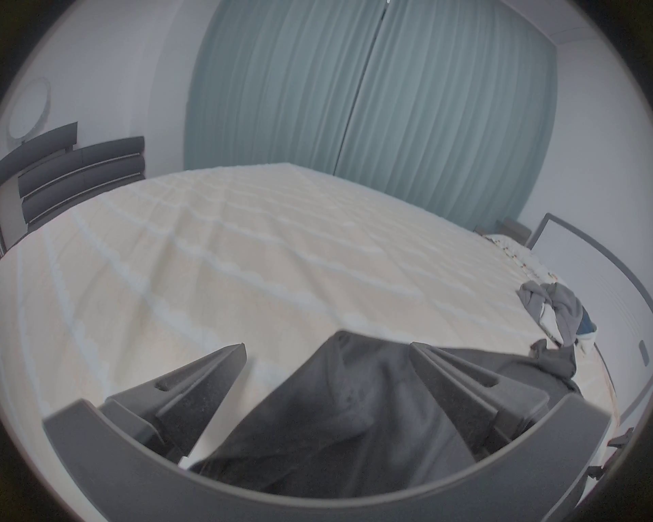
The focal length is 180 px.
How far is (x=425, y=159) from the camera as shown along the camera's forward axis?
3.547 feet

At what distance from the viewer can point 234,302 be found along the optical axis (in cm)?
14.4

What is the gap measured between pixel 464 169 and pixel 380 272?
147.2 centimetres

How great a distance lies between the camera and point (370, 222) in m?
0.410

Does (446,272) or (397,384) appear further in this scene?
(446,272)

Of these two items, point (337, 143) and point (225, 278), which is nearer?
point (225, 278)

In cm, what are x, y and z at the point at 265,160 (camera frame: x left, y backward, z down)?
(50.5, -132.8, -85.3)

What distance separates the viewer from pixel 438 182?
3.746 ft

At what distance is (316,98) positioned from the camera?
1.009m

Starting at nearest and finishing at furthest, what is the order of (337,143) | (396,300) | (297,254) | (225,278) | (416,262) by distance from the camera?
1. (225,278)
2. (396,300)
3. (297,254)
4. (416,262)
5. (337,143)

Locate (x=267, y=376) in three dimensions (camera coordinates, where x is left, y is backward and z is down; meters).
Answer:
(0.039, -0.103, 0.077)

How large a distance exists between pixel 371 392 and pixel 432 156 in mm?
1497

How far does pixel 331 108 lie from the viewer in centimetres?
103.0

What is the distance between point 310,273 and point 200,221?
0.622 ft

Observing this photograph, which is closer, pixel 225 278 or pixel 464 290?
pixel 225 278

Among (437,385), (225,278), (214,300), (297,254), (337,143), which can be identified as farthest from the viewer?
(337,143)

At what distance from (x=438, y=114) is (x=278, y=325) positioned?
1594mm

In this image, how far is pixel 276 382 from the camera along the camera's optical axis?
0.101m

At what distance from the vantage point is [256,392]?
0.092m

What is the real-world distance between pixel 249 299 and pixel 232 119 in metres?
1.793

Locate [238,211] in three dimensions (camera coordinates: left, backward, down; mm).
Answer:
(154, -288, -88)

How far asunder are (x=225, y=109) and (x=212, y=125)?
7.93 inches

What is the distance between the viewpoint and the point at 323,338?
13.9cm
